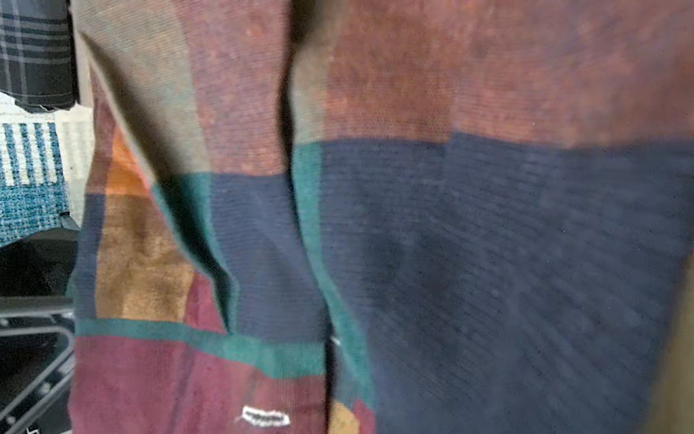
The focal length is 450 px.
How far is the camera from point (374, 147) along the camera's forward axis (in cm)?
7.7

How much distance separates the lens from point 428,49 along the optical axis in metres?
0.068

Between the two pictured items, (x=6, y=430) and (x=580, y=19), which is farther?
(x=6, y=430)

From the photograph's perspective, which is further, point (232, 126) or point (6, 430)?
point (6, 430)

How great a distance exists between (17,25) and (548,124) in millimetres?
421

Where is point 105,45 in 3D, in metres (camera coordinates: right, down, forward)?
(-0.063, -0.043, 0.136)

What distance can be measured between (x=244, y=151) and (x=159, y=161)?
3.9 centimetres

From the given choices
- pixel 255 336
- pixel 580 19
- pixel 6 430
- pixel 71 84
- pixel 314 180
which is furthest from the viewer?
pixel 71 84

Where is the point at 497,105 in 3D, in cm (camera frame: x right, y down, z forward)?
(2.1, -1.4, 6.0)

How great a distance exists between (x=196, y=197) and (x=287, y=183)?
0.038 meters

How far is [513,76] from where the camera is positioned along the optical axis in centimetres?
5.7

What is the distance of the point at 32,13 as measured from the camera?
0.367 meters

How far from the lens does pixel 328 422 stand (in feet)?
0.400

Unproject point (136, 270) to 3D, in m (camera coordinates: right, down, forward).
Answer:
(-0.066, 0.016, 0.161)

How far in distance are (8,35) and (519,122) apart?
422 mm

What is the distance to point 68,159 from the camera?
1.700 feet

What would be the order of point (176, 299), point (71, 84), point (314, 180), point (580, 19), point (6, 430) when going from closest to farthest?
point (580, 19) → point (314, 180) → point (176, 299) → point (6, 430) → point (71, 84)

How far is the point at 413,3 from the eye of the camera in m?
0.068

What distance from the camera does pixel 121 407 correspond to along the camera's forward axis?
164 millimetres

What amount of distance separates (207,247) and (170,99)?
0.036m

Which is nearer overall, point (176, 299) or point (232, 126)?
point (232, 126)

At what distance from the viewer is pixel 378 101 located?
0.245 ft
